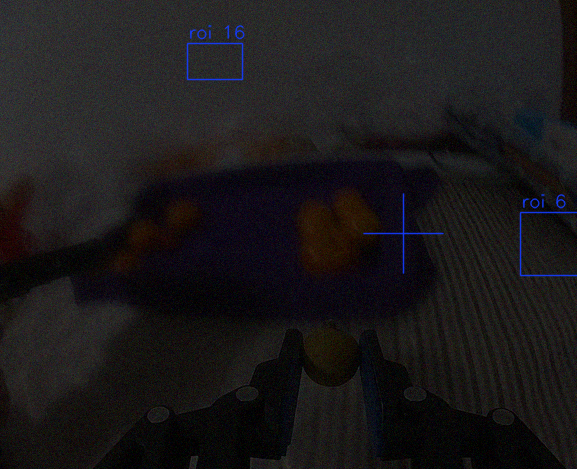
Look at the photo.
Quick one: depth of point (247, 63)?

~46.6 cm

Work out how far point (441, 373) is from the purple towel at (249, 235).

~21.8 cm

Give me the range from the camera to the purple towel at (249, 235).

~29.8 cm

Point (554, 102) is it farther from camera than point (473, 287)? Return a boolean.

true

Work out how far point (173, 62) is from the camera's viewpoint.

~48.1 cm

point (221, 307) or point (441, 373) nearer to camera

point (441, 373)

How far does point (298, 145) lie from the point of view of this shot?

~42.3 cm

